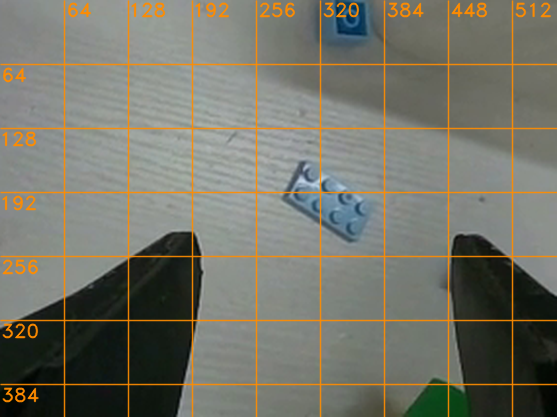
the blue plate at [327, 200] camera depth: 27.1 cm
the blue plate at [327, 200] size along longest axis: 3.3 cm
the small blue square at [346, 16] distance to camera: 27.6 cm
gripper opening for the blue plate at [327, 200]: 1.7 cm
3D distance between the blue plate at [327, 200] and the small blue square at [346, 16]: 6.6 cm
